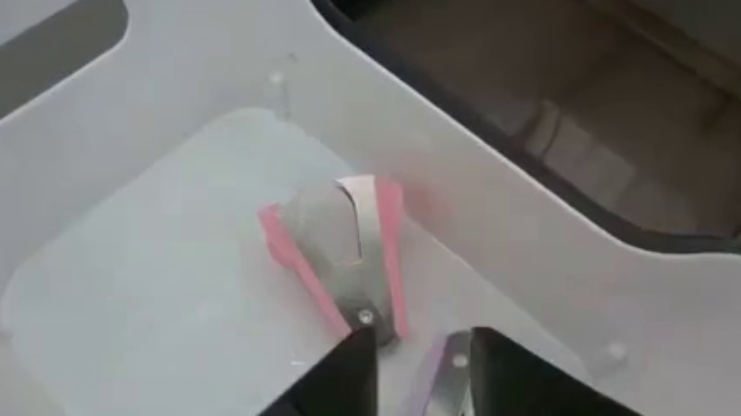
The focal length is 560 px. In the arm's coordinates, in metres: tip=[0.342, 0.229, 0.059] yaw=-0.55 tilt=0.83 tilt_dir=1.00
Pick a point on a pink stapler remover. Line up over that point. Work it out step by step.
Pink stapler remover: pixel (332, 230)
Where the gripper would land: (406, 414)
Gap right in the image ≈ -0.022 m
Gap up in the image ≈ 0.052 m
Image right, in the arm's axes = (cos(yaw), sin(yaw)) = (cos(-0.55), sin(-0.55)) = (0.853, -0.523)
Image up, in the arm's axes = (-sin(yaw), cos(yaw)) = (0.523, 0.853)
Move = gap right × image right + gap up × image up = -0.022 × (0.853, -0.523) + 0.052 × (0.523, 0.853) = (0.008, 0.056) m
Goal = tip + move = (0.342, 0.229) + (0.008, 0.056) = (0.350, 0.285) m
Length of the move = √(0.008² + 0.056²) = 0.057 m
Already lined up (within 0.02 m)? 0.057 ≥ 0.02, so no
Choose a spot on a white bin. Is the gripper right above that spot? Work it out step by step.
White bin: pixel (71, 319)
Where the gripper would land: (406, 414)
Gap right in the image ≈ -0.105 m
Gap up in the image ≈ 0.028 m
Image right, in the arm's axes = (cos(yaw), sin(yaw)) = (cos(-0.55), sin(-0.55)) = (0.853, -0.523)
Image up, in the arm's axes = (-sin(yaw), cos(yaw)) = (0.523, 0.853)
Move = gap right × image right + gap up × image up = -0.105 × (0.853, -0.523) + 0.028 × (0.523, 0.853) = (-0.075, 0.079) m
Goal = tip + move = (0.342, 0.229) + (-0.075, 0.079) = (0.267, 0.308) m
Length of the move = √((-0.075)² + 0.079²) = 0.109 m
Lined up (within 0.02 m)? 0.109 ≥ 0.02, so no
